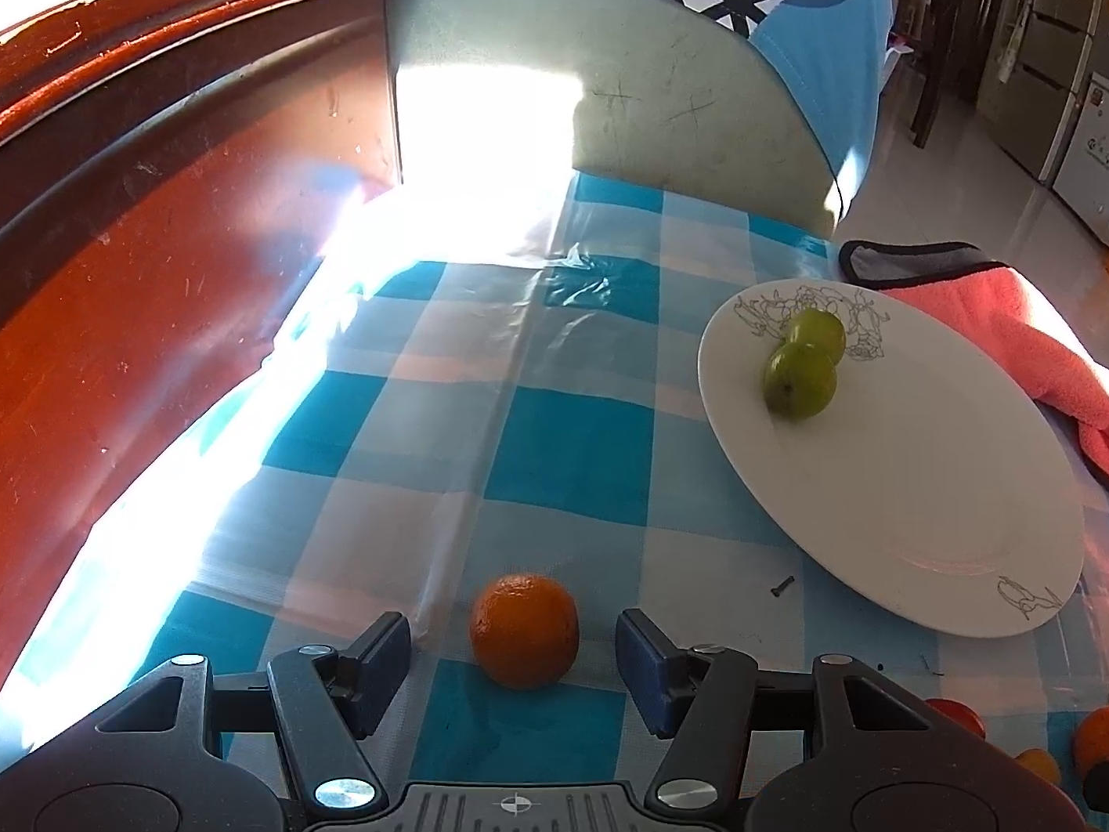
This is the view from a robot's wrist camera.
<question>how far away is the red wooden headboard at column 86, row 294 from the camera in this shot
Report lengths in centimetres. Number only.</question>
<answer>14.4</answer>
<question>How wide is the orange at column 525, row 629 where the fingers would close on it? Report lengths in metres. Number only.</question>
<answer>0.029</answer>
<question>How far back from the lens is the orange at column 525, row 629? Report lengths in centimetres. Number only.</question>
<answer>14.4</answer>
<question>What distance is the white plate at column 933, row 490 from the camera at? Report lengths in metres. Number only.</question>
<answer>0.200</answer>
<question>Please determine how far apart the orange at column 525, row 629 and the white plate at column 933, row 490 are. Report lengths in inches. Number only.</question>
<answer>7.2</answer>
